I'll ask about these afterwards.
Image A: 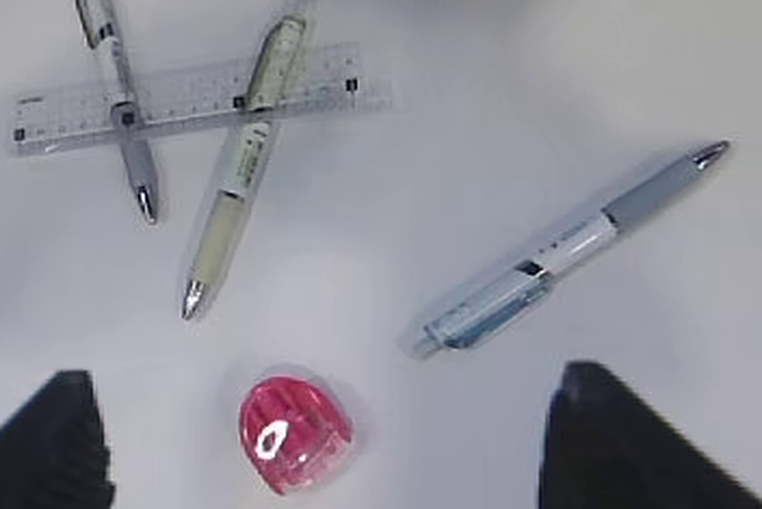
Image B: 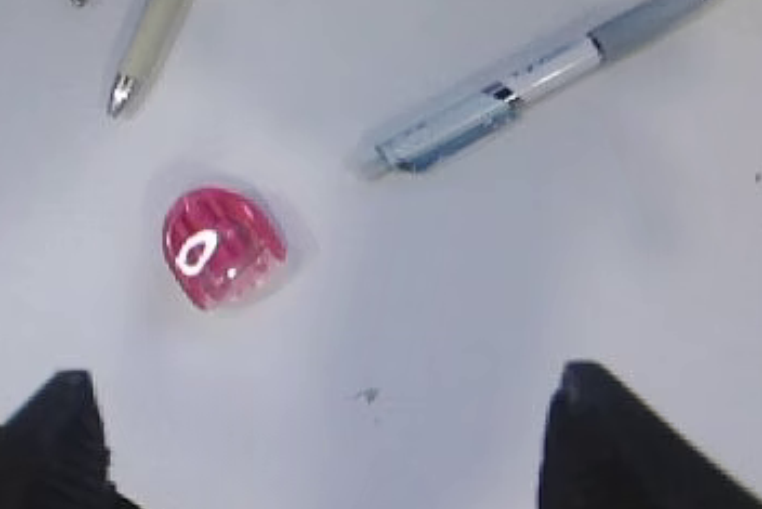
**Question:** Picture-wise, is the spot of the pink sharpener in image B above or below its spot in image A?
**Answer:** above

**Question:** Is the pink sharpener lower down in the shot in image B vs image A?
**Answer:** no

